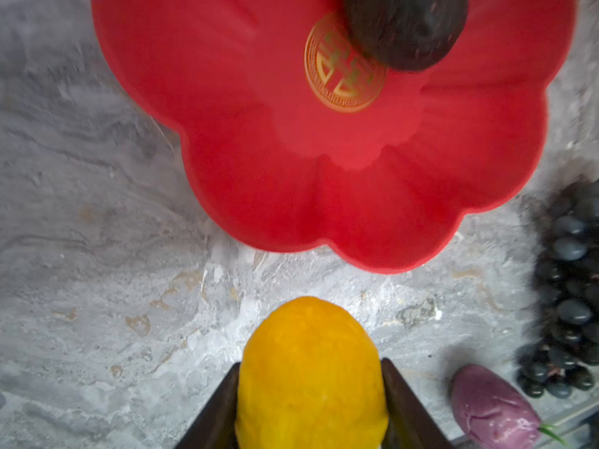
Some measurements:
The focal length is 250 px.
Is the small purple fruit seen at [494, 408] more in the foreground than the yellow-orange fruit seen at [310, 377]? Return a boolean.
false

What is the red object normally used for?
It is normally used for holding or serving food.

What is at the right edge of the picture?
It is a bunch of dark grapes.

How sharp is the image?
Somewhat soft and blurry

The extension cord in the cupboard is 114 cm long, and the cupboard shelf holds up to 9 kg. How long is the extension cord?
The extension cord is 114 cm long.

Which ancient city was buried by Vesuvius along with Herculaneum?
Pompeii

